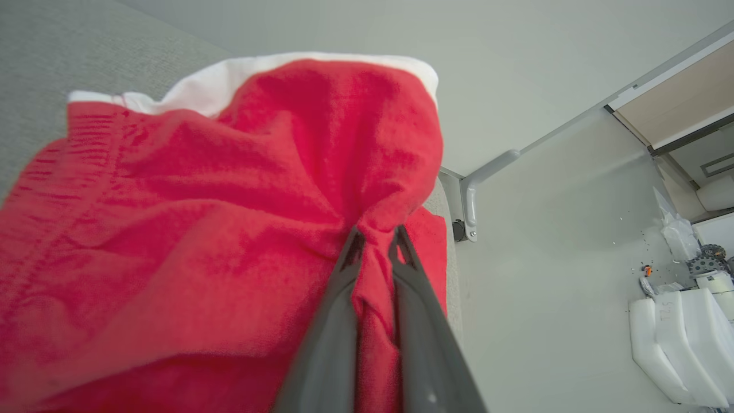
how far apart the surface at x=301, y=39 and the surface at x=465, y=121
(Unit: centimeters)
Approx. 39.0 cm.
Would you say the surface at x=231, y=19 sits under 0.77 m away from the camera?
Yes.
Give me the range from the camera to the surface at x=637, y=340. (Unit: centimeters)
Approx. 126.9 cm.
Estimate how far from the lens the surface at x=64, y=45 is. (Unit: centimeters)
Approx. 16.0 cm.
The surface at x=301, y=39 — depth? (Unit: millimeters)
Approx. 511 mm.
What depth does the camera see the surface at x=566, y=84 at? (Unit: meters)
Approx. 0.550 m.
